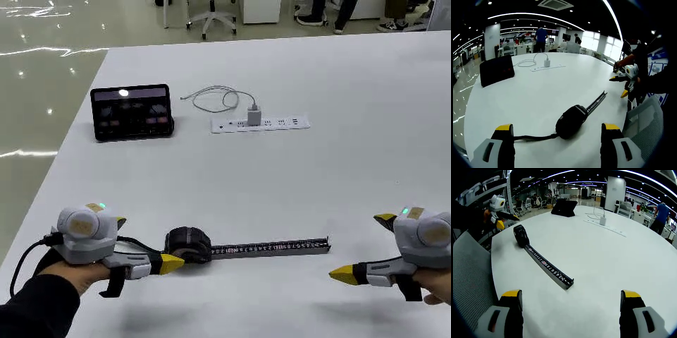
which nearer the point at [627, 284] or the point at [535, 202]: the point at [627, 284]
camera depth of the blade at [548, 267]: 22.7cm
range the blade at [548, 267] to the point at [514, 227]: 23.6cm
